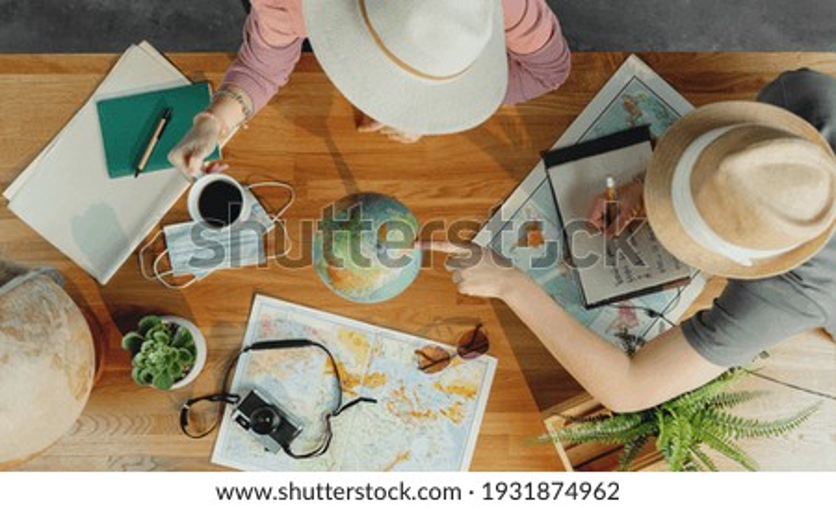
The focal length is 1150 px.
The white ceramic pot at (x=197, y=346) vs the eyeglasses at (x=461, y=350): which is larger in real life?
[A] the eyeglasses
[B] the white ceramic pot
[A] the eyeglasses
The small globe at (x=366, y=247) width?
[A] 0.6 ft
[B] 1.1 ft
[A] 0.6 ft
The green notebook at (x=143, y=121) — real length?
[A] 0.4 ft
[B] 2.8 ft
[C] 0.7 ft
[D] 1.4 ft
[C] 0.7 ft
